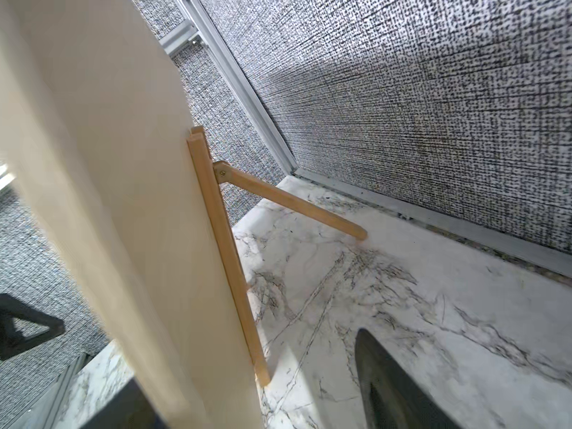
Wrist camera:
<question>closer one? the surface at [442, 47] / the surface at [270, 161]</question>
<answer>the surface at [442, 47]</answer>
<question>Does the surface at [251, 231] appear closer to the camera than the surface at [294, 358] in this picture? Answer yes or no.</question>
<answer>no</answer>
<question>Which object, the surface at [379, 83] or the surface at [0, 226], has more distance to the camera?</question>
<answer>the surface at [0, 226]</answer>
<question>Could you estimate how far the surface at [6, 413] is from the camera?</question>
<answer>approximately 0.593 m</answer>
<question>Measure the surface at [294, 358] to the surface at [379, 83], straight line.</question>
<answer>approximately 0.311 m</answer>
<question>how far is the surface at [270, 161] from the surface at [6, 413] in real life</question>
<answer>approximately 0.916 m</answer>
